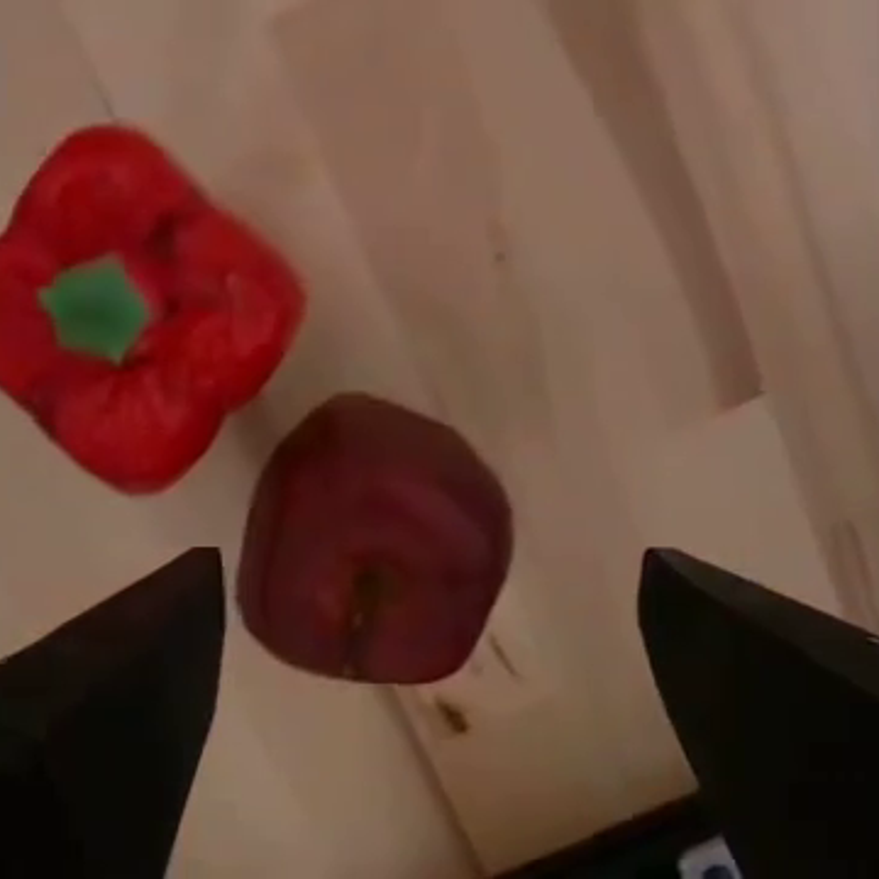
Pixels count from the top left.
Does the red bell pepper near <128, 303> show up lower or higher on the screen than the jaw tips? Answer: Higher.
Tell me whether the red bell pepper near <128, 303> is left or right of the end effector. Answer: Left.
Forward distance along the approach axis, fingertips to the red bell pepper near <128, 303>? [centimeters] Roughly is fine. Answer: 6 cm.
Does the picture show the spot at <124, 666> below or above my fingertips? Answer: Below.
